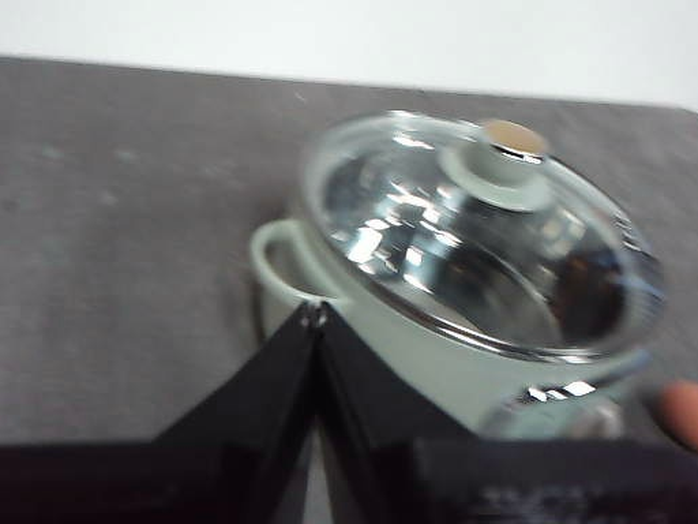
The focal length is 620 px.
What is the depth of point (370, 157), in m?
0.46
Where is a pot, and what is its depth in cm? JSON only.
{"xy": [499, 281], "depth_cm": 48.7}
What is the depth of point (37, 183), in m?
0.53
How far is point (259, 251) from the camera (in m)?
0.34
